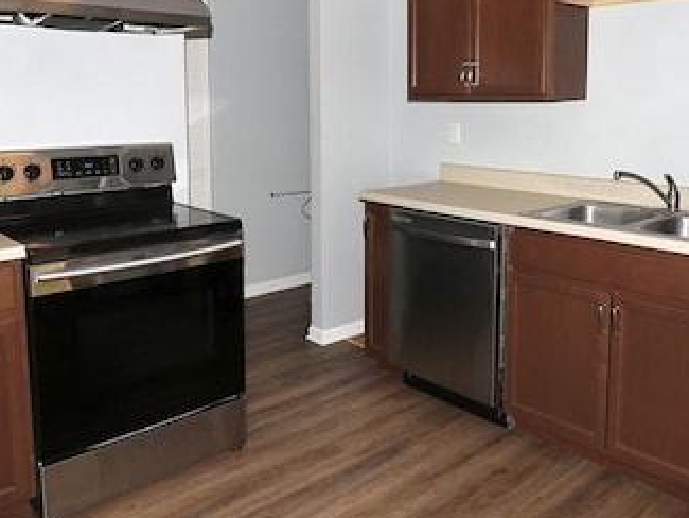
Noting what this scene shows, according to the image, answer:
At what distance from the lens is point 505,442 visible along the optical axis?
302cm

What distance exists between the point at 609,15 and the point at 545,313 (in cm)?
136

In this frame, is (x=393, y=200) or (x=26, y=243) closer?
(x=26, y=243)

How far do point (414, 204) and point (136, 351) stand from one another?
137cm

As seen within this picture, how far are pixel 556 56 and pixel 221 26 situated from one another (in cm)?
239

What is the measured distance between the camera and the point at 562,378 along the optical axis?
2822mm

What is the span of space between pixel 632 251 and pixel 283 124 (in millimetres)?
3066

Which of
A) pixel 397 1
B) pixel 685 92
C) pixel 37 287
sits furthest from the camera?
pixel 397 1

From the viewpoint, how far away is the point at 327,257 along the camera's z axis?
13.5ft

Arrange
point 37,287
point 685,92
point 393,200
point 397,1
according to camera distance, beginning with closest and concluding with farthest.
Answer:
point 37,287 → point 685,92 → point 393,200 → point 397,1

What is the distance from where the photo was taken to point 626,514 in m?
2.49

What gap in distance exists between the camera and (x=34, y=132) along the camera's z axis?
2925mm

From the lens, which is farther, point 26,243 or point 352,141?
point 352,141

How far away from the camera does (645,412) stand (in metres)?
2.55

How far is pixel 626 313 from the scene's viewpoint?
2536 millimetres

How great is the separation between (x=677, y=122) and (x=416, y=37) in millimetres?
1389

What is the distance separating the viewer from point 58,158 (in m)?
2.91

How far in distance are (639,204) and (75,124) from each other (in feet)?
7.90

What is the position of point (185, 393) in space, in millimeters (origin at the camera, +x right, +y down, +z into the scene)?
(-586, 495, 2793)

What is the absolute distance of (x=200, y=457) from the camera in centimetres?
288

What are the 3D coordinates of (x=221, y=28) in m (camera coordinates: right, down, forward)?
(-0.78, -1.48, 4.58)

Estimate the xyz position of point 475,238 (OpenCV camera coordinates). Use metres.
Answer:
(0.56, -0.09, 3.02)

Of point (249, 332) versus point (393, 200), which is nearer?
point (393, 200)
